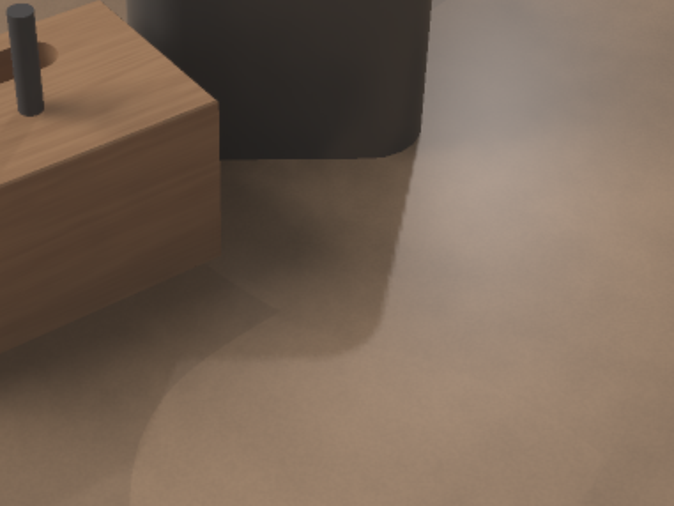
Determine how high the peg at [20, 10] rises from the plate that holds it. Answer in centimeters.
2.4 centimetres
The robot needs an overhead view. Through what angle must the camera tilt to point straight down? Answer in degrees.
49°
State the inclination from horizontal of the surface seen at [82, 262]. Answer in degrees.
90°
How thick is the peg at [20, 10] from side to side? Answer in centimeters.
0.6 centimetres
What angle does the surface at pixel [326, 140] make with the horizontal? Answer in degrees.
90°
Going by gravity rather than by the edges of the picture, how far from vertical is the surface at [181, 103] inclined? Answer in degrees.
89°
